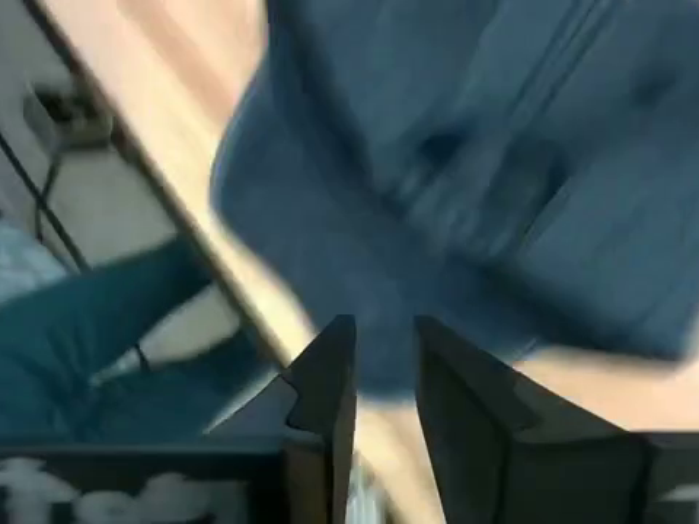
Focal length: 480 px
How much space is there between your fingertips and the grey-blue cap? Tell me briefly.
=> Right now, the grey-blue cap is 13.0cm from the gripper tips.
